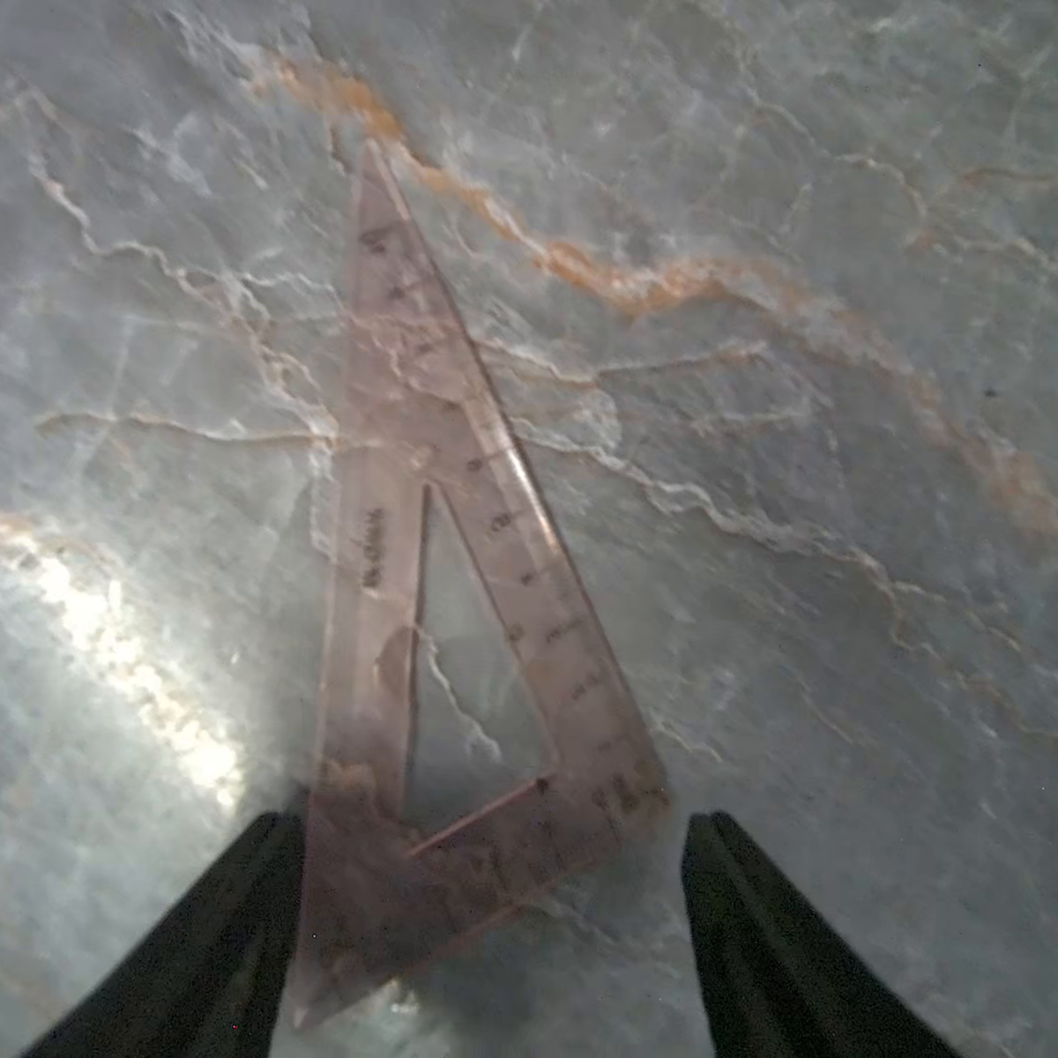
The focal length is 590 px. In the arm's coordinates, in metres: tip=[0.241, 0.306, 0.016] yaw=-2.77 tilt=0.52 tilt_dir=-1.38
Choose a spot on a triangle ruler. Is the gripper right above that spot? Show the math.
Triangle ruler: at (405, 890)
Spot straight below the gripper: (487, 836)
Gap right in the picture ≈ -0.014 m
Gap up in the picture ≈ -0.008 m
Picture right, in the arm's axes = (cos(yaw), sin(yaw)) = (cos(-2.77), sin(-2.77)) = (-0.932, -0.363)
Picture up, in the arm's axes = (-sin(yaw), cos(yaw)) = (0.363, -0.932)
Move = gap right * picture right + gap up * picture up = -0.014 * (-0.932, -0.363) + (-0.008) * (0.363, -0.932) = (0.010, 0.013) m
Goal = tip + move = (0.241, 0.306) + (0.010, 0.013) = (0.251, 0.319) m
Length of the move = sqrt(0.010^2 + 0.013^2) = 0.016 m
Lined up (within 0.02 m)? 0.016 < 0.02, so yes
